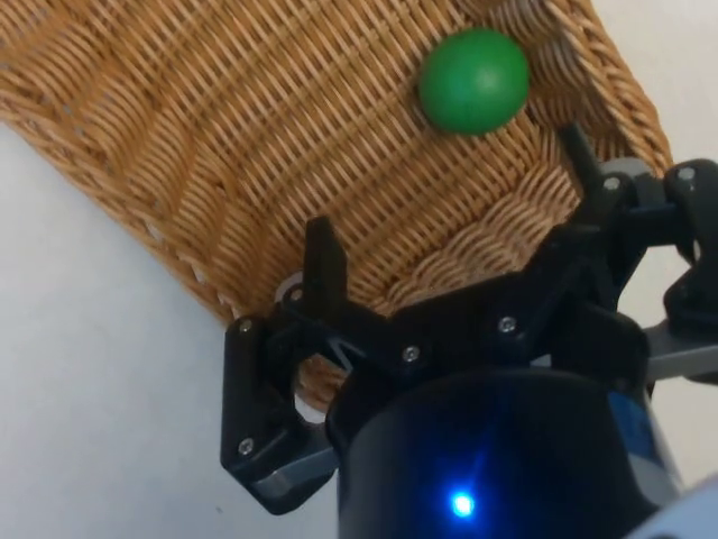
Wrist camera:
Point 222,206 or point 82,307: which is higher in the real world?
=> point 222,206
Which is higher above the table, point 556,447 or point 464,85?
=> point 556,447
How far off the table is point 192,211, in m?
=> ~0.041 metres
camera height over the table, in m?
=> ~0.320 metres
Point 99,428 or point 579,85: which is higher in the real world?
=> point 579,85
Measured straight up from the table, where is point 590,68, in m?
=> ~0.057 metres
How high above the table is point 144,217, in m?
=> ~0.062 metres
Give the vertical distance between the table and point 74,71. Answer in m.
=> ~0.035 metres
